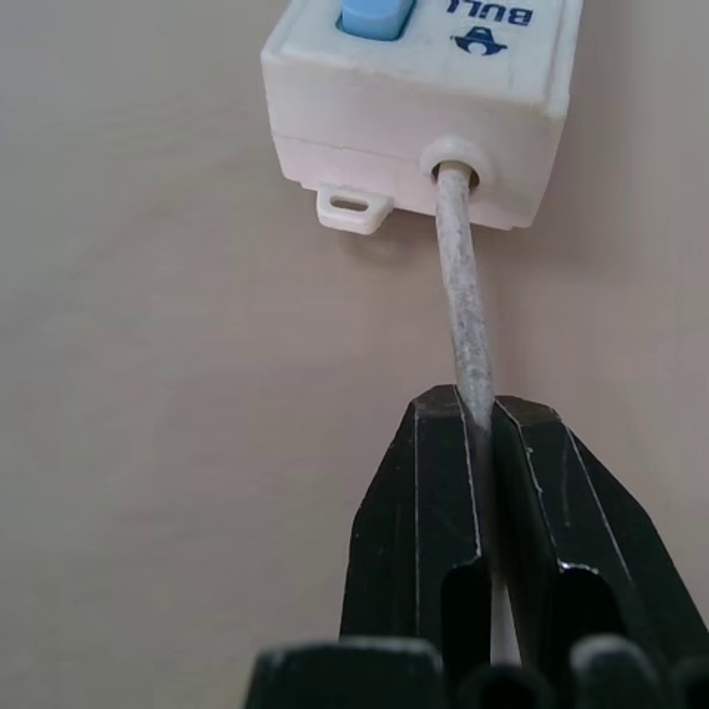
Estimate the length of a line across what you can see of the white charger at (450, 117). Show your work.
True size ≈ 5.8 cm
Endpoints: (271, 117), (564, 117)
Size in pixels = 564 - 271 = 293 px
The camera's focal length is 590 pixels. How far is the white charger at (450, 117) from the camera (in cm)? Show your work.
Depth = focal length * true size / size in pixels = 590 * 5.8 / 293 = 11.7 cm
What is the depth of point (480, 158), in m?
0.12
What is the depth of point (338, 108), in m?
0.11
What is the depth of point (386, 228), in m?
0.15
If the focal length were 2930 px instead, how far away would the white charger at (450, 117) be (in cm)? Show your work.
Depth = focal length * true size / size in pixels = 2930 * 5.8 / 293 = 58.0 cm
